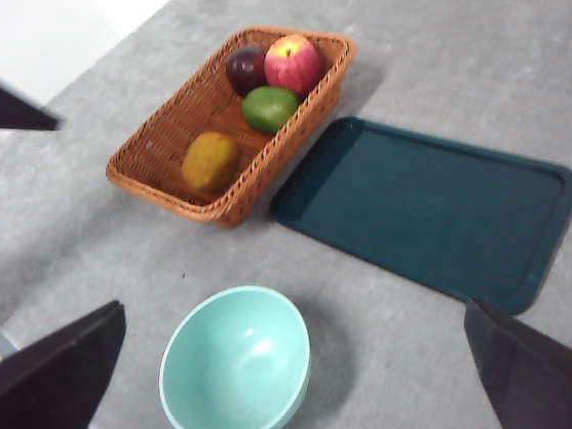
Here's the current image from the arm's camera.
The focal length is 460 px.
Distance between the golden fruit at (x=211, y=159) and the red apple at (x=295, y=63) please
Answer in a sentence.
It comes to 147 millimetres.
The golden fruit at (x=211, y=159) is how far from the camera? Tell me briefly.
Depth: 509 millimetres.
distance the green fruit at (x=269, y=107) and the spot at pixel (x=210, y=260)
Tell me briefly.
Just about 182 millimetres.
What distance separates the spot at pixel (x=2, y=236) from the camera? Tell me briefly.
About 613 millimetres from the camera.
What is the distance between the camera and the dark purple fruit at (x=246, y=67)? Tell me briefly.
562 millimetres.
